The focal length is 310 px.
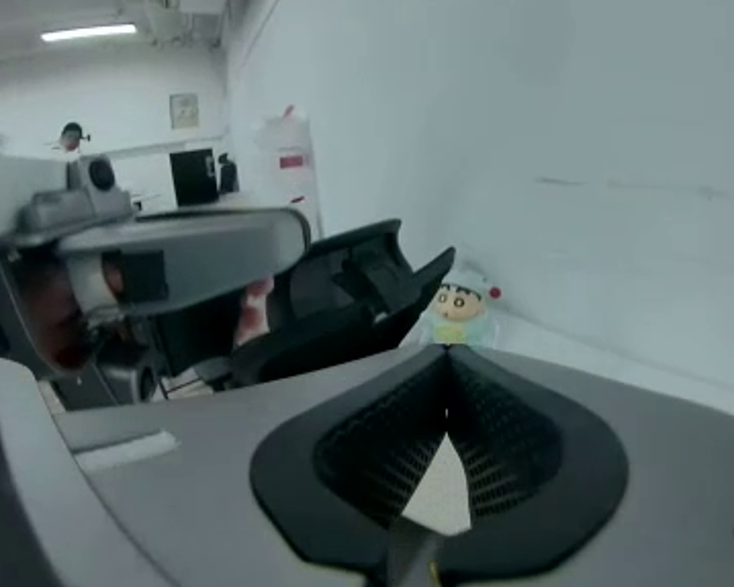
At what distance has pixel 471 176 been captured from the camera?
0.62 meters

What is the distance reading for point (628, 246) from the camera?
379mm

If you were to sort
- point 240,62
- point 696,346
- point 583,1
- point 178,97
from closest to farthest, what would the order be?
point 583,1
point 696,346
point 240,62
point 178,97

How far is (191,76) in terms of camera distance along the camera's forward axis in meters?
4.22

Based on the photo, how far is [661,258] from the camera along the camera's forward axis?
1.110 ft

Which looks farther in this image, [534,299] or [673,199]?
[534,299]

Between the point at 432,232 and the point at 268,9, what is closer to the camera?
the point at 432,232

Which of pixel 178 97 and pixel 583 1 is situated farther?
pixel 178 97

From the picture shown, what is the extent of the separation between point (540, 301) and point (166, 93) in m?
6.09

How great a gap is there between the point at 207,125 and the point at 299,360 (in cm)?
575.2

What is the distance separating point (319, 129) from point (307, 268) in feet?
3.34

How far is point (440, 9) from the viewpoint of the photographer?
0.50m

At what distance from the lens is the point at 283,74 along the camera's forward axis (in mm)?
1620

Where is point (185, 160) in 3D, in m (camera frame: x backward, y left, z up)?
(-2.571, 1.719, 1.083)

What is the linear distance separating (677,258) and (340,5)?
1.33 meters

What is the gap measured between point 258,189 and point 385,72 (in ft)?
3.37

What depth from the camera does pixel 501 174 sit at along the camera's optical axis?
1.795ft

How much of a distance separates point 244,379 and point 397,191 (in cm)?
65.9

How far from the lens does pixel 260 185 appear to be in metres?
1.54

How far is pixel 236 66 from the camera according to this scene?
3135 millimetres

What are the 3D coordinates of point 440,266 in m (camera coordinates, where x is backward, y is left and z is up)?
(-0.660, -0.157, 0.054)

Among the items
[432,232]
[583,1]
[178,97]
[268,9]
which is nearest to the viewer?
[583,1]

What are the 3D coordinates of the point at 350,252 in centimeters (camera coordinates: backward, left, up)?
(-59.1, 3.2, 7.5)
